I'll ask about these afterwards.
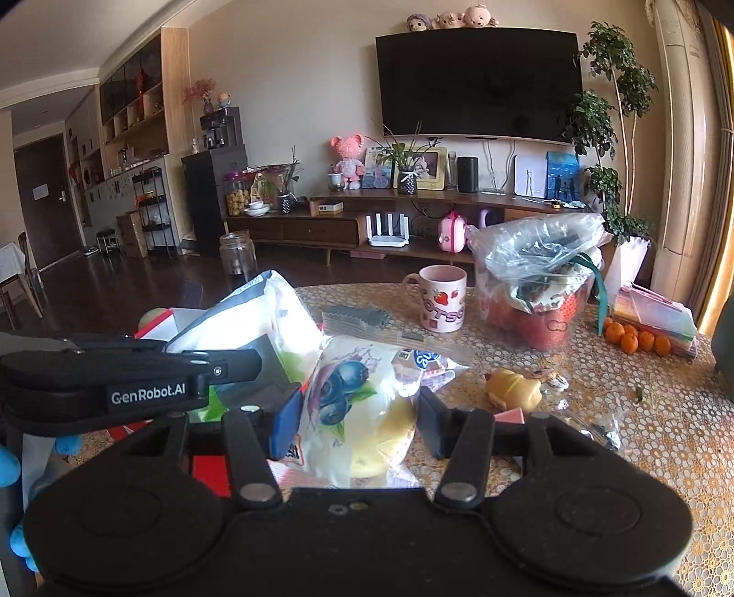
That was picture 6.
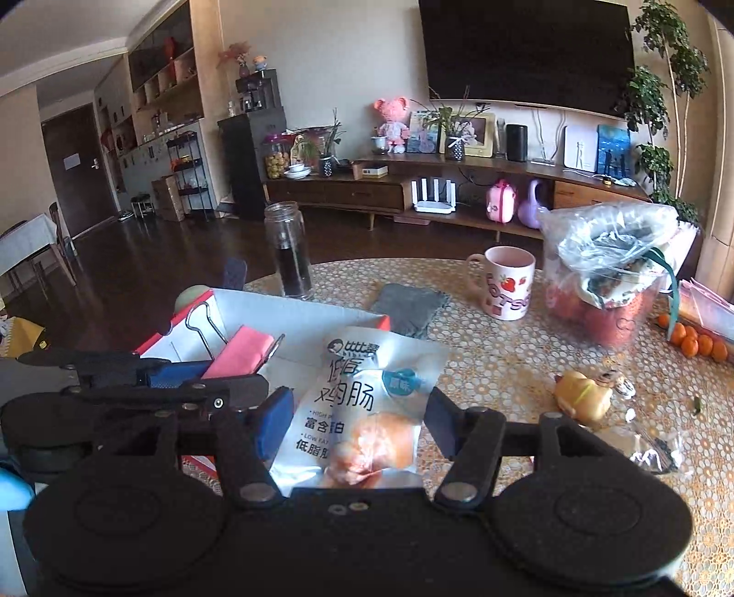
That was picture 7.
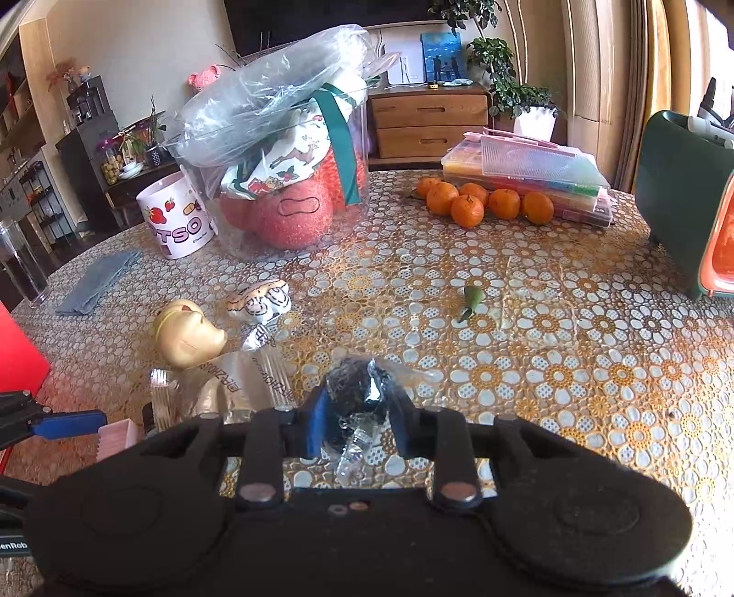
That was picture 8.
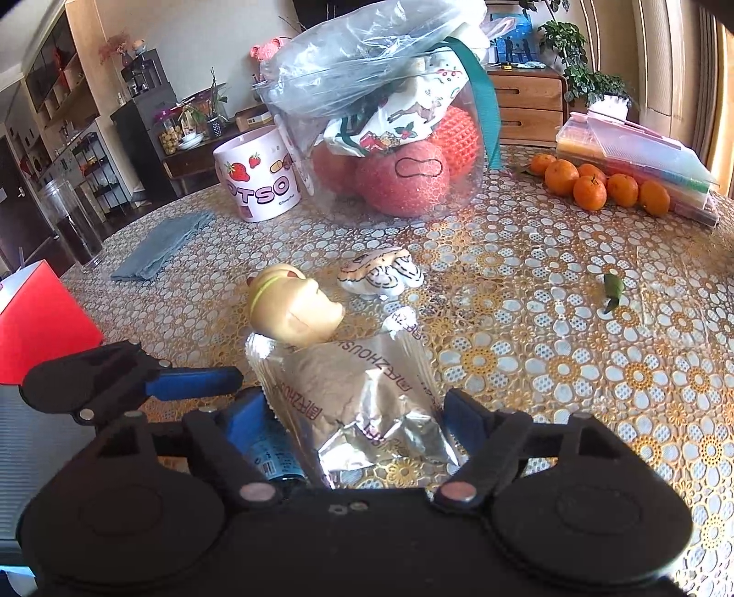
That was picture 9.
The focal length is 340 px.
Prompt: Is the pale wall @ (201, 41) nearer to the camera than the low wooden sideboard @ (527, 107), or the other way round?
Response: The low wooden sideboard, it seems.

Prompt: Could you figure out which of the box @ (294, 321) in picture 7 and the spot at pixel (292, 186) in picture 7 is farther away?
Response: The spot at pixel (292, 186) in picture 7 sits farther back.

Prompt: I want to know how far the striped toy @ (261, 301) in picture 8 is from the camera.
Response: Close to 0.239 meters.

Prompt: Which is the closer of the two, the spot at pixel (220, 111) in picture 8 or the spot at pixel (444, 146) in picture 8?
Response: Looks like the spot at pixel (220, 111) in picture 8.

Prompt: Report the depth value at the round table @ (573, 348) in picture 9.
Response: Depth: 0.165 meters.

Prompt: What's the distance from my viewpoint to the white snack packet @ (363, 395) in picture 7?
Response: That's 0.134 meters.

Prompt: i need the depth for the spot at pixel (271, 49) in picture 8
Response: Around 1.348 meters.

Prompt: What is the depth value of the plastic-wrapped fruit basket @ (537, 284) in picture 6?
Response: Maybe 0.461 meters.

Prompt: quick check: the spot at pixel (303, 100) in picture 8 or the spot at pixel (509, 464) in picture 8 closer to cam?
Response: The spot at pixel (509, 464) in picture 8.

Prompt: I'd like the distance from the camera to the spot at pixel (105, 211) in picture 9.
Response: Roughly 2.574 meters.

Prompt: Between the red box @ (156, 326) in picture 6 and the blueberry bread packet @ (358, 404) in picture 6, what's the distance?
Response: My estimate is 0.447 meters.

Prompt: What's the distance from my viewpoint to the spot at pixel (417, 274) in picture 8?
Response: I'd estimate 0.279 meters.

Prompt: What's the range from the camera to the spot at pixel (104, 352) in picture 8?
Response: Its depth is about 0.273 meters.

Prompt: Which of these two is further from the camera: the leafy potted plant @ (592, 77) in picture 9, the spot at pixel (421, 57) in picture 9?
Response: Probably the leafy potted plant @ (592, 77) in picture 9.

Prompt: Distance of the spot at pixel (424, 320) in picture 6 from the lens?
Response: 0.570 meters or so.

